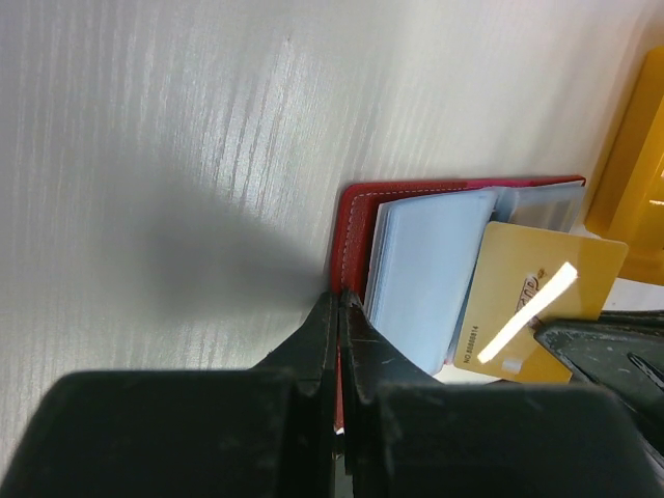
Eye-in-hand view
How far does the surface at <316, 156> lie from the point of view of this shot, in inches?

4.7 in.

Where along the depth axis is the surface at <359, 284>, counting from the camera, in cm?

14.9 cm.

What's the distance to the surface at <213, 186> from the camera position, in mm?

105 mm.

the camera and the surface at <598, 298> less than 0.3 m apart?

Yes.

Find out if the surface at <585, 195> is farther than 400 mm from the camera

No.

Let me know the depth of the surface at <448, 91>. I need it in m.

0.136 m.

